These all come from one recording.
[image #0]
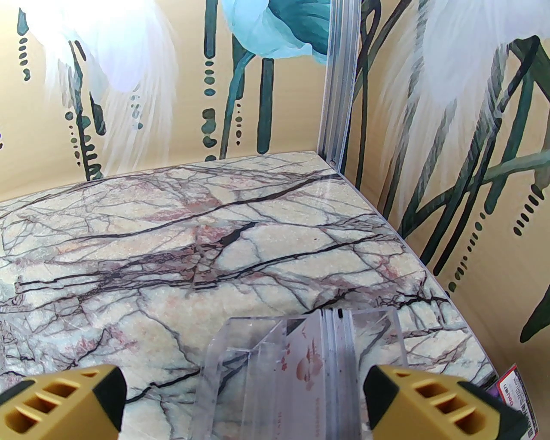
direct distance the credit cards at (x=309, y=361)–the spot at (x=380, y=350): 4 inches.
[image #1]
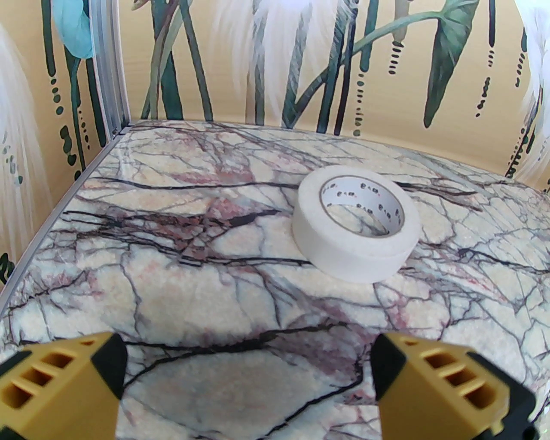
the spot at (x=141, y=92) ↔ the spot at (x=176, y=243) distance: 12 inches.
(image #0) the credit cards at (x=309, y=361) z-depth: 5 inches.
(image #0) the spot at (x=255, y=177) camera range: 15 inches.
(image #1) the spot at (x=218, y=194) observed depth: 11 inches.
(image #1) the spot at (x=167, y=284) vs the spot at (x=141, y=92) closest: The spot at (x=167, y=284).
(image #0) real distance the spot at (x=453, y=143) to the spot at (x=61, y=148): 21 inches.
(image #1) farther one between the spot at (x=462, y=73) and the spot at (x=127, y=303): The spot at (x=462, y=73).
